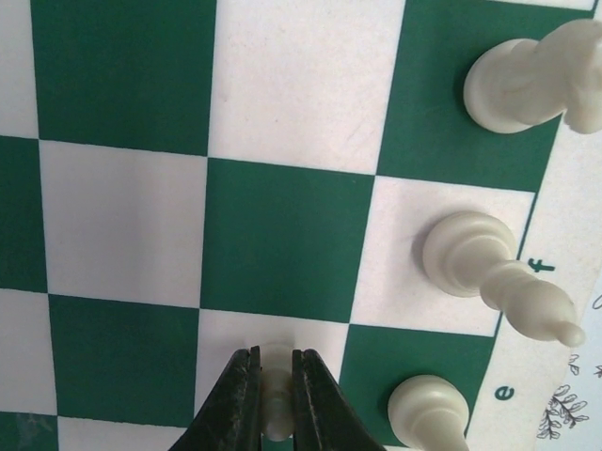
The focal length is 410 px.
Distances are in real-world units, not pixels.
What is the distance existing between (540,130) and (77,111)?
99mm

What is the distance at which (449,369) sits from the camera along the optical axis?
0.355 feet

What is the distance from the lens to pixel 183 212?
91 millimetres

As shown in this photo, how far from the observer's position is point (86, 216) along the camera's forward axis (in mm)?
89

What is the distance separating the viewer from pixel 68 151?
85 mm

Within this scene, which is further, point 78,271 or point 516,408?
point 516,408

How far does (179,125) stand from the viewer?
0.085m

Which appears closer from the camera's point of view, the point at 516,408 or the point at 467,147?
the point at 467,147

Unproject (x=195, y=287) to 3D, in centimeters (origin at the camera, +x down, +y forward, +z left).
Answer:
(1.5, 9.6, 2.6)

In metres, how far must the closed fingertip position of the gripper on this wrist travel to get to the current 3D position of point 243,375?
0.020

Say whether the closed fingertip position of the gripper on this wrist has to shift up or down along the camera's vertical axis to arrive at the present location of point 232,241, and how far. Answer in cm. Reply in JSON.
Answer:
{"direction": "up", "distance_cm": 3.0}

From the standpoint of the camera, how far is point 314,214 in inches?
3.67

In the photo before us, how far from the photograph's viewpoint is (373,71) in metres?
0.085

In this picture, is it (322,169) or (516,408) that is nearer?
(322,169)

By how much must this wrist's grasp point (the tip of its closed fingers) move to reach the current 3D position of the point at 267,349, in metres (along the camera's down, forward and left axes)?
(-0.003, 0.008, 0.003)

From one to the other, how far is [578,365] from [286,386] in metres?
0.079

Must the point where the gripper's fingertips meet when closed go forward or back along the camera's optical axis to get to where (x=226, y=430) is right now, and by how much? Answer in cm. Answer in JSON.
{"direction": "back", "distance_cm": 3.8}

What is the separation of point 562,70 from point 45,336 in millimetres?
120

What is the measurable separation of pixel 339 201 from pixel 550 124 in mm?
48

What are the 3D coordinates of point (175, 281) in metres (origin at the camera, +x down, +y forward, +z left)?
(0.013, 0.095, 0.030)

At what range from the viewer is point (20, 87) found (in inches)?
3.15

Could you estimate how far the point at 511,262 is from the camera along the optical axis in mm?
79

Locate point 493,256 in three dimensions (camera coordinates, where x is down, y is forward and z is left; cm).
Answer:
(0.6, 8.4, -3.8)

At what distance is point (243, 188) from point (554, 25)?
0.234 feet

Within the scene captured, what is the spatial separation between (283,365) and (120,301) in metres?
0.043
